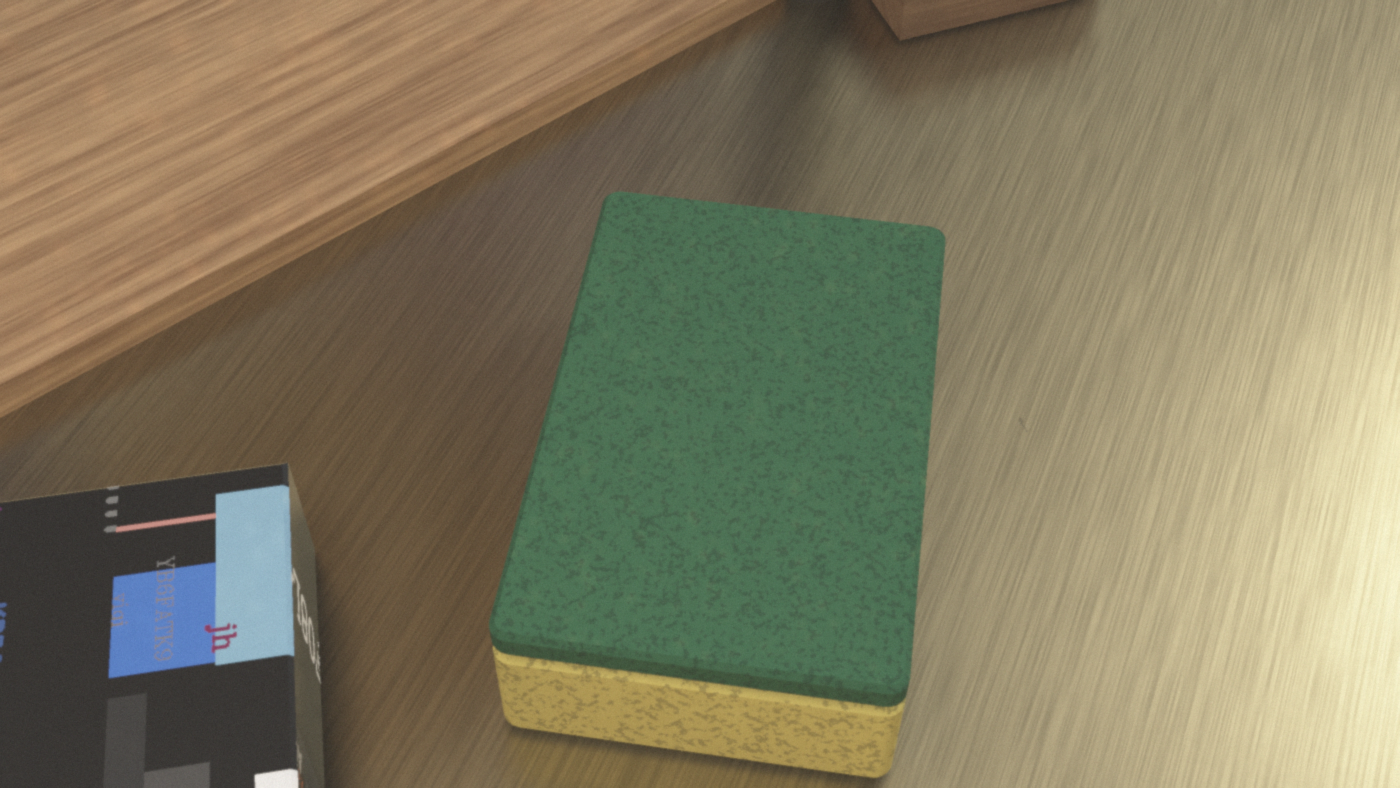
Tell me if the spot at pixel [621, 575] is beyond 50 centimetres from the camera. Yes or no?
no
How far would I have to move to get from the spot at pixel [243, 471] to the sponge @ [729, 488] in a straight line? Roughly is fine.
Measured point to point, the spot at pixel [243, 471] and the sponge @ [729, 488] are 8 centimetres apart.
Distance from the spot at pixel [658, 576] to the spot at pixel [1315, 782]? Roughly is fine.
The vector from the spot at pixel [1315, 782] to the spot at pixel [658, 576] has a length of 11 centimetres.
